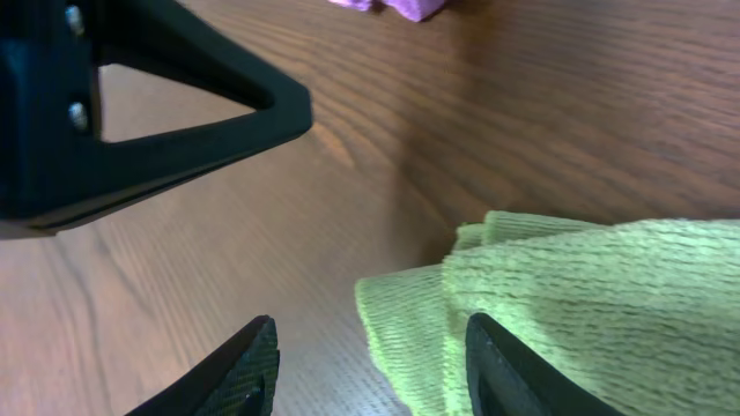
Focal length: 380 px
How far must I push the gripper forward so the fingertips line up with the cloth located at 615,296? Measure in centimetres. around 3.9 cm
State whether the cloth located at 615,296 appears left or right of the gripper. right
